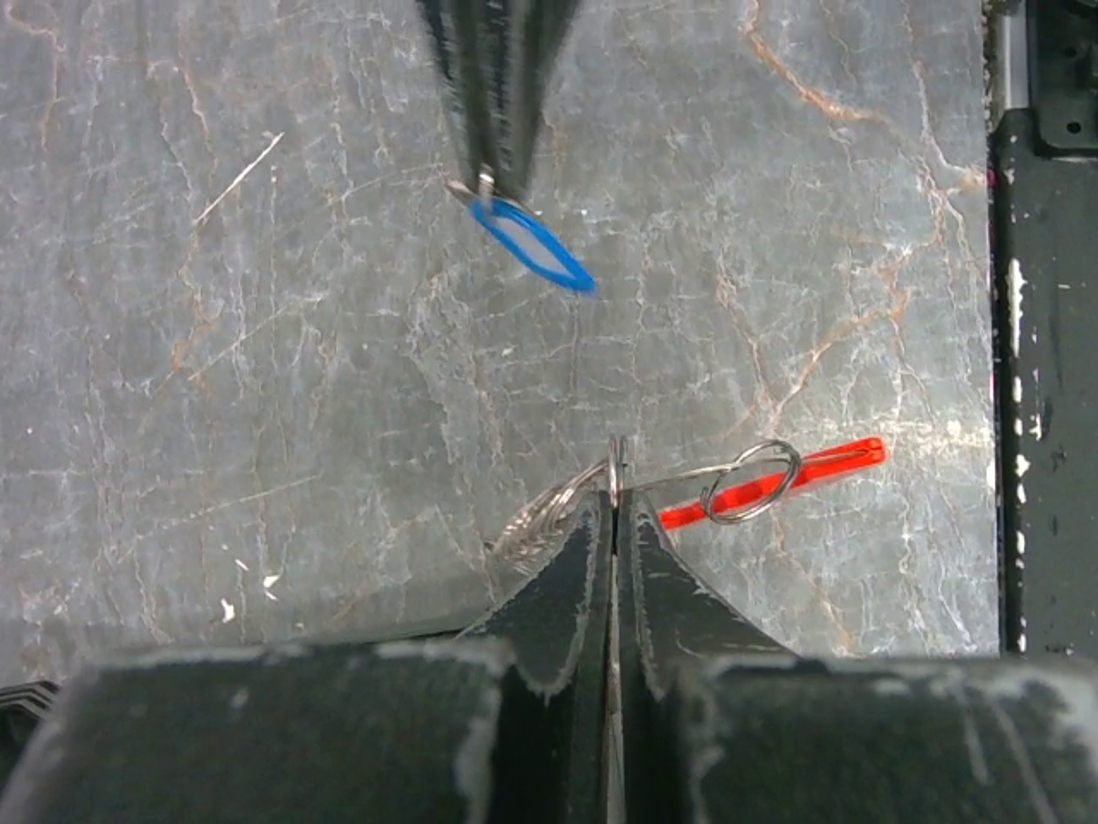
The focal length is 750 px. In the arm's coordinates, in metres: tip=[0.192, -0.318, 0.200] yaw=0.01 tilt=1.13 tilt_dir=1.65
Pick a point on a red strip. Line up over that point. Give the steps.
Red strip: at (853, 455)
Going straight down, the gripper lands at: (689, 555)
Gap right in the picture ~ 0.074 m
Gap up in the picture ~ 0.042 m
Picture right, in the arm's axes = (cos(yaw), sin(yaw)) = (cos(0.01), sin(0.01)) = (1.000, 0.010)
Picture up, in the arm's axes = (-sin(yaw), cos(yaw)) = (-0.010, 1.000)
Move = gap right * picture right + gap up * picture up = 0.074 * (1.000, 0.010) + 0.042 * (-0.010, 1.000) = (0.074, 0.043) m
Target = tip + move = (0.192, -0.318) + (0.074, 0.043) = (0.266, -0.275) m
Length of the move = sqrt(0.074**2 + 0.043**2) = 0.086 m
Lined up before the move (within 0.02 m)? 0.086 >= 0.02, so no
